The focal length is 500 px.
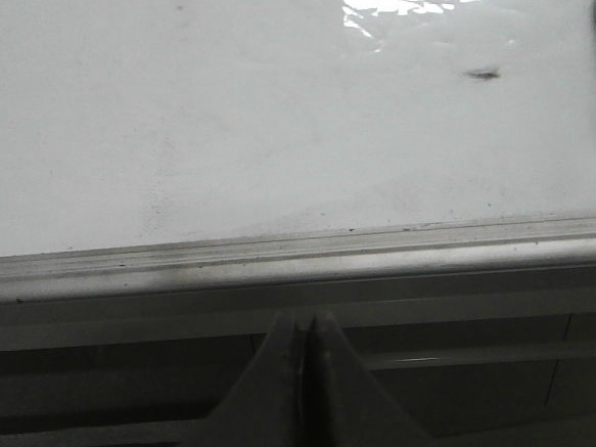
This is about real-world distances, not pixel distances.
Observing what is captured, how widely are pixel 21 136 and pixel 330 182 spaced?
140 mm

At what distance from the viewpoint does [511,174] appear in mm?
208

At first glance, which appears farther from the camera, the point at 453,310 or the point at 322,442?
the point at 453,310

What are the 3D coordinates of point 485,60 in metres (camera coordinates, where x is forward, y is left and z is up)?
(0.211, -0.079, 0.069)

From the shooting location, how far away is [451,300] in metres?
0.22

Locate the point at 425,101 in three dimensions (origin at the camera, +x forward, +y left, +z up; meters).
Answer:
(0.213, -0.054, 0.052)

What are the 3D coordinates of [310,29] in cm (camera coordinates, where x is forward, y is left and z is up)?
(21.9, -0.5, 8.5)

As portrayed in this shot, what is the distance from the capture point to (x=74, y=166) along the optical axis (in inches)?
8.89

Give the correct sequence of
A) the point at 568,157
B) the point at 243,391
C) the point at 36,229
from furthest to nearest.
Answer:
the point at 36,229 > the point at 568,157 > the point at 243,391

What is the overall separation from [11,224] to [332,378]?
0.20m

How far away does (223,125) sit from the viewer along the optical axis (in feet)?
0.72

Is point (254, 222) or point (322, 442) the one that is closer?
point (322, 442)

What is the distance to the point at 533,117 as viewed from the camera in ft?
0.68

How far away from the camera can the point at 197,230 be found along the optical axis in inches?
8.64

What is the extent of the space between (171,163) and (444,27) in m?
0.13

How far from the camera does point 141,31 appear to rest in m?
0.23

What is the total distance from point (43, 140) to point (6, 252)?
2.04 inches

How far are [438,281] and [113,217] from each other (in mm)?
142

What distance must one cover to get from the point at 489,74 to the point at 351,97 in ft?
0.19

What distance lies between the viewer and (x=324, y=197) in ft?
0.71

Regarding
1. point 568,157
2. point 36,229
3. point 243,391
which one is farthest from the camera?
point 36,229

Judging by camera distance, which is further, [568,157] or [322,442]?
[568,157]

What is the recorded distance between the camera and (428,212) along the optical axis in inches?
8.28
